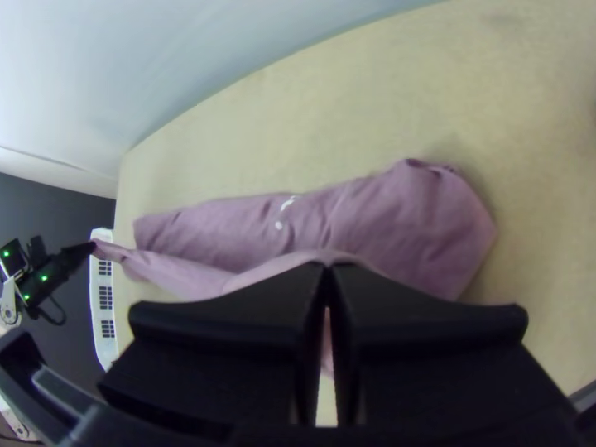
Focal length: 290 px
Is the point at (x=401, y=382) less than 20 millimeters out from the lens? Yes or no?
No
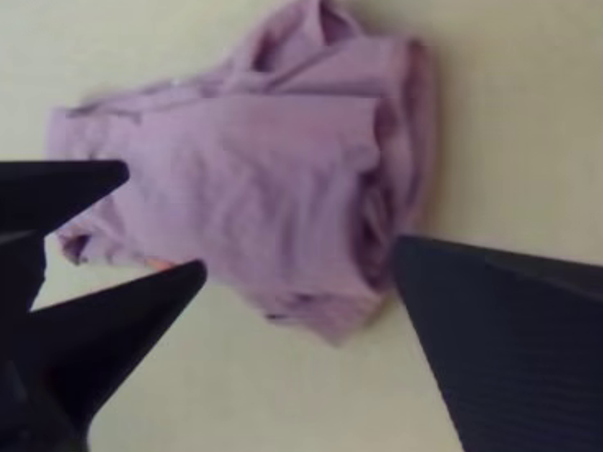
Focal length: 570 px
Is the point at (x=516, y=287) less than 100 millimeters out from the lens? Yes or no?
Yes
